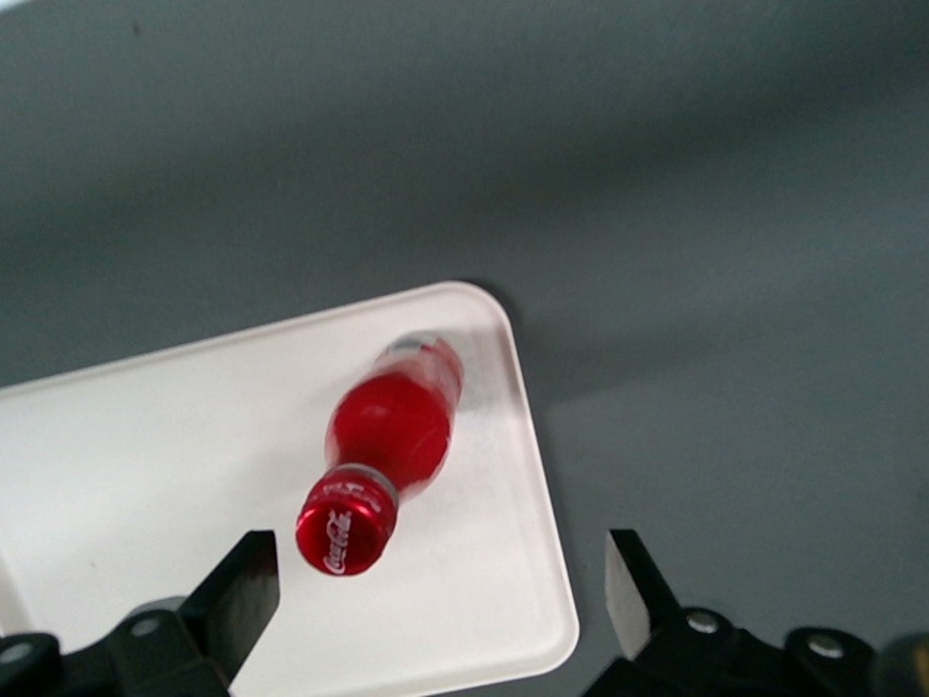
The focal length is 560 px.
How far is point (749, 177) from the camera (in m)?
0.312
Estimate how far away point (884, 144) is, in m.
0.308
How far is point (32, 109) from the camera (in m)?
0.307
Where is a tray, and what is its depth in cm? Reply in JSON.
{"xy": [140, 463], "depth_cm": 34.9}
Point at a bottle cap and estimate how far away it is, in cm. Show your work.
Location: (346, 522)
Opposite edges: (322, 570), (372, 468)
Span in the image = √((372 − 322)² + (570 − 468)²) = 114 px
True span ≈ 3.5 cm
Distance = focal length × true span ÷ span in the image = 560 × 3.5 ÷ 114 = 17.2 cm
